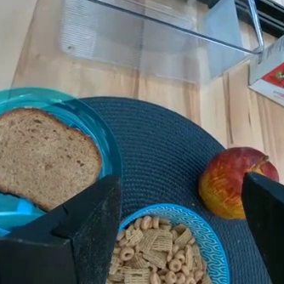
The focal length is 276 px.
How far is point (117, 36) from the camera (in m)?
0.307
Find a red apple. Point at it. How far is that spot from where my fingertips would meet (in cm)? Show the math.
Where the fingertips would meet: at (186, 179), depth ≈ 10.9 cm
Red apple: at (234, 183), depth ≈ 26.9 cm
Ahead = object depth - fingertip depth = 26.9 - 10.9 = 16.0 cm
Right of the fingertips ≈ 6.2 cm
Down from the fingertips ≈ 3.1 cm
Distance = sqrt(ahead^2 + right^2 + down^2) = sqrt(16.0^2 + 6.2^2 + 3.1^2) = 17.4 cm
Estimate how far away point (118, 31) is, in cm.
29.4
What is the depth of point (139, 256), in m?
0.226
